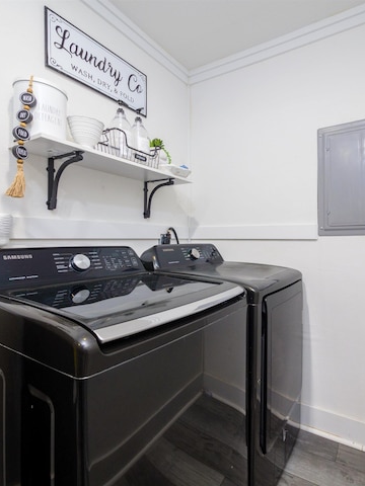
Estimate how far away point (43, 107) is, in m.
1.065
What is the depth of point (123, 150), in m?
1.368
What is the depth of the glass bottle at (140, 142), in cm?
148.9
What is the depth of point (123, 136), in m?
1.392
